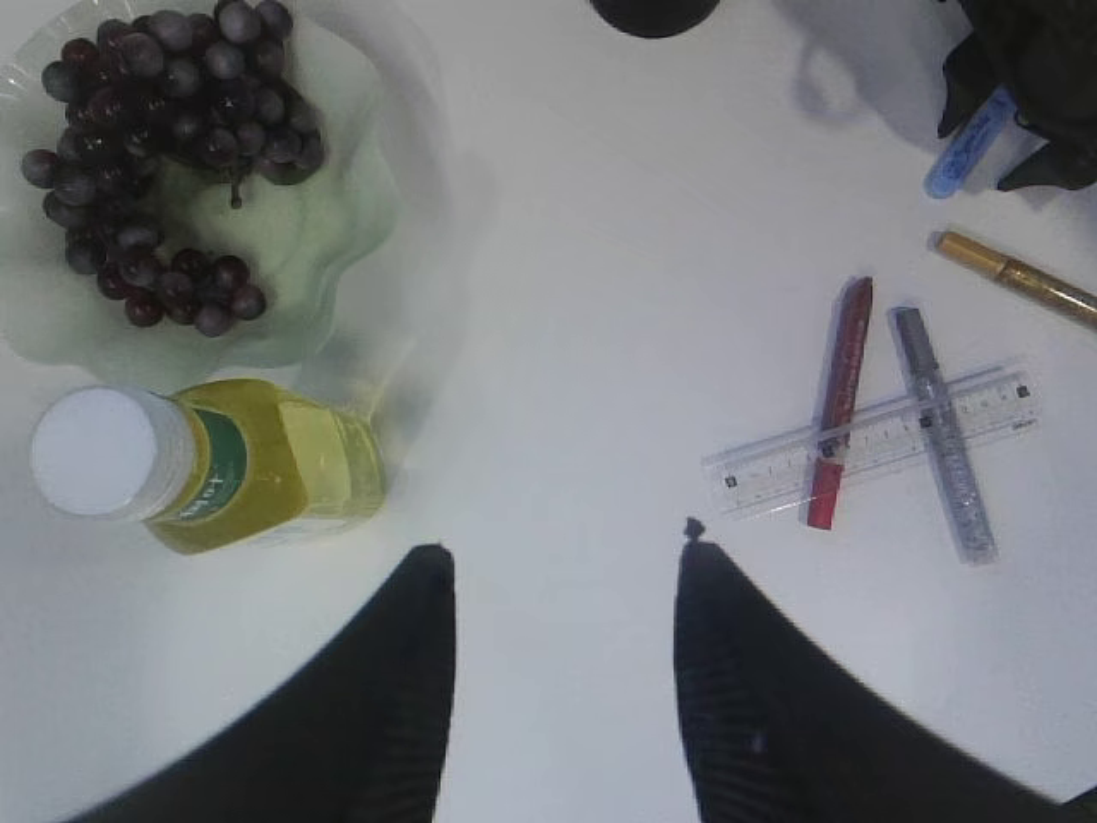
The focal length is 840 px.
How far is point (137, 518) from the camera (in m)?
0.256
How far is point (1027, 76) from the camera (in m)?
0.363
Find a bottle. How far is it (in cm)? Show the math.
Pixel: (230, 462)
Edges: (203, 384), (211, 547)
Span in pixels = √((211 − 203)² + (547 − 384)²) = 163 px
Physical span ≈ 6.0 cm
Depth = focal length × physical span ÷ span in pixels = 840 × 6.0 ÷ 163 = 30.9 cm
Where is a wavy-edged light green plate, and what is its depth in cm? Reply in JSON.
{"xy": [302, 232], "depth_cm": 46.7}
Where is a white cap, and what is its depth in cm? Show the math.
Pixel: (112, 450)
Edges: (107, 519), (119, 387)
Span in pixels = √((119 − 107)² + (519 − 387)²) = 133 px
Physical span ≈ 3.8 cm
Depth = focal length × physical span ÷ span in pixels = 840 × 3.8 ÷ 133 = 24.0 cm
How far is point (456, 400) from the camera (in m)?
0.451
